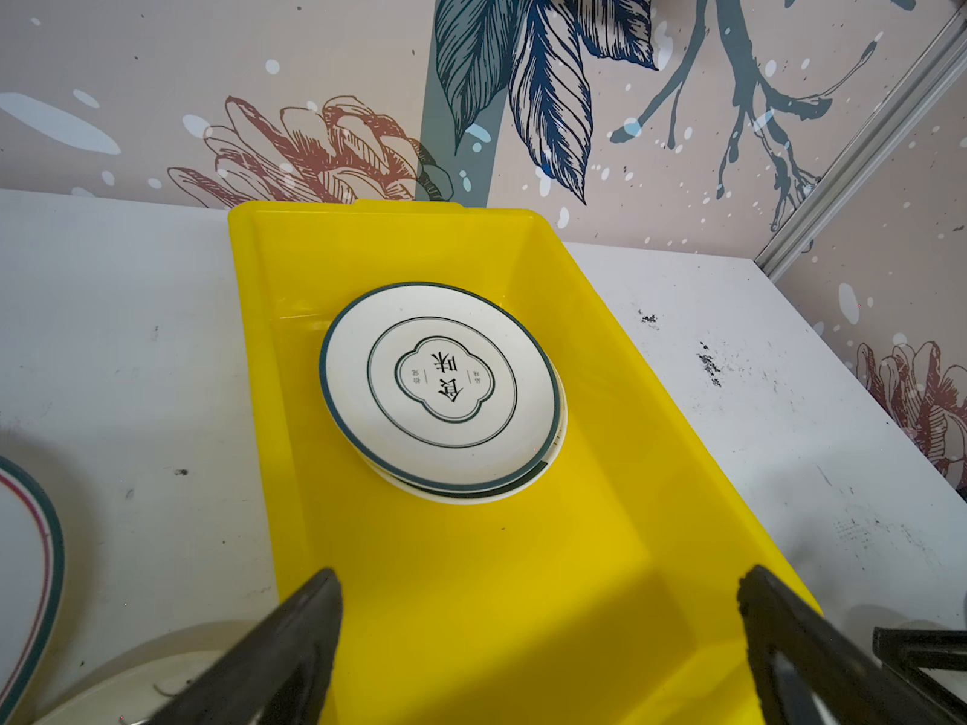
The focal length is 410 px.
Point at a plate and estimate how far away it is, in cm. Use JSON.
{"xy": [439, 379], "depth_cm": 31.0}
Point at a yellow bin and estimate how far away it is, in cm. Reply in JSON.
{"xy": [547, 605], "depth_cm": 26.7}
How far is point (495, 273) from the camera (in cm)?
40.4
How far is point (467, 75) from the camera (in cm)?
40.3
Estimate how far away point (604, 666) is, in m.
0.257
